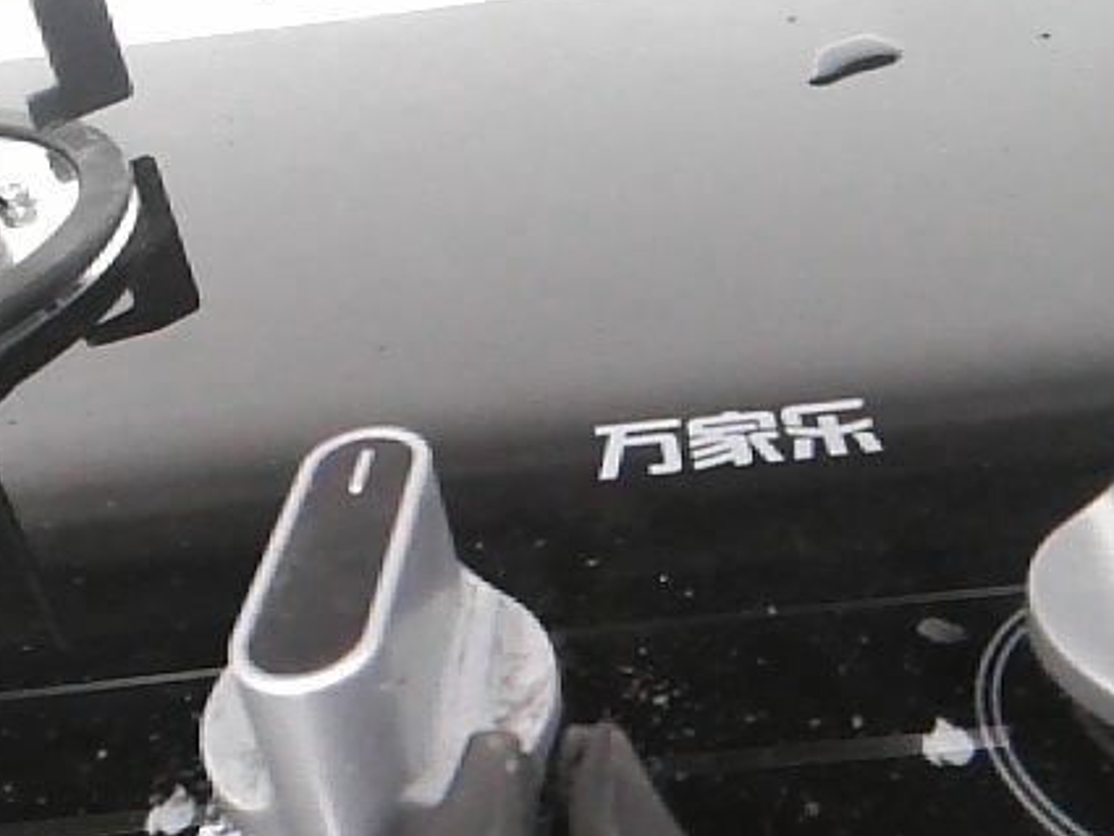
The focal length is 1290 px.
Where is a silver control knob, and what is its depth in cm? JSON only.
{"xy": [376, 653], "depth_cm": 13.0}
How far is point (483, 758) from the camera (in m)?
0.10
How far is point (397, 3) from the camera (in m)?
0.54
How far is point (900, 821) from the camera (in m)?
0.15
